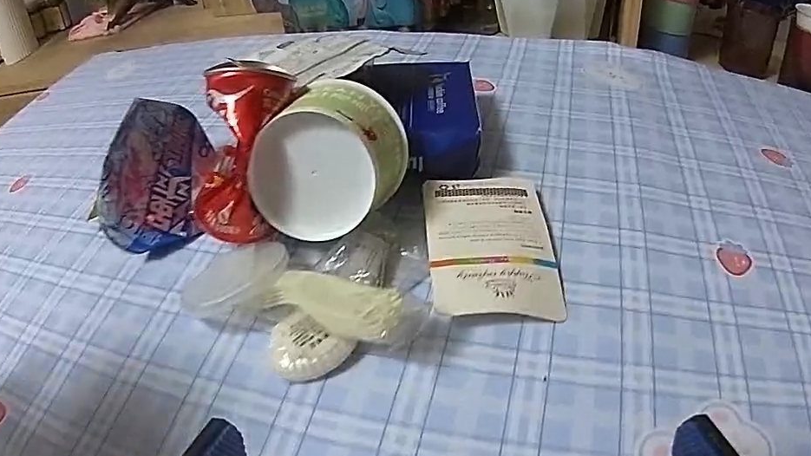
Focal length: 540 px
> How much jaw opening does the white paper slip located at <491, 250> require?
approx. 0.069 metres
